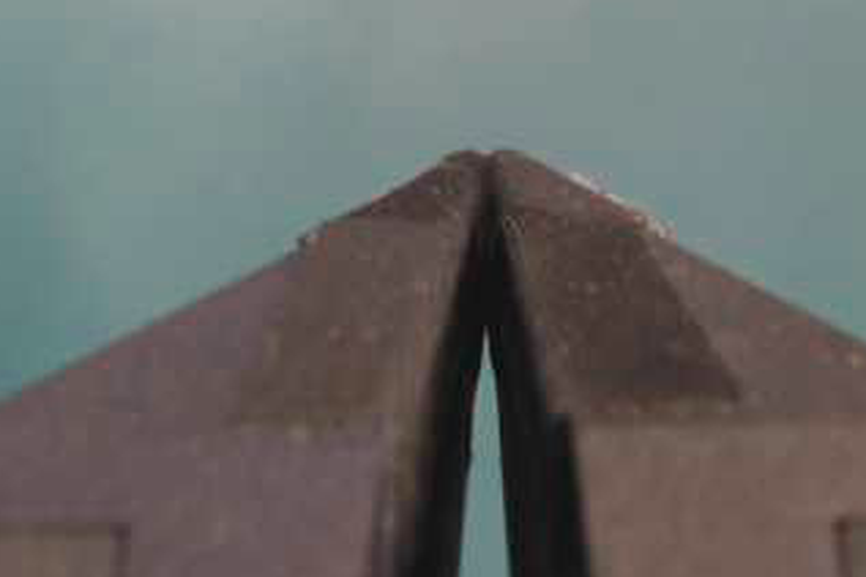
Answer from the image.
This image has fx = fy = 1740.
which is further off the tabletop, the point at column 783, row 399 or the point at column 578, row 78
The point at column 783, row 399
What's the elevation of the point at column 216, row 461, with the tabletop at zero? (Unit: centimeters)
~16.8 cm
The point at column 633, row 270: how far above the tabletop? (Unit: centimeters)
~14.9 cm
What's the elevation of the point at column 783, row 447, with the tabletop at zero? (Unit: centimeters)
~16.9 cm
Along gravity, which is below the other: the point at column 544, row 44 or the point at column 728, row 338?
The point at column 544, row 44
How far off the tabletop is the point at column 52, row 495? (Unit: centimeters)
~16.8 cm
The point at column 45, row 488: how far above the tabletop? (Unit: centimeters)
~16.8 cm
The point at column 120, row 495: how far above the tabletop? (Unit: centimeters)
~16.9 cm
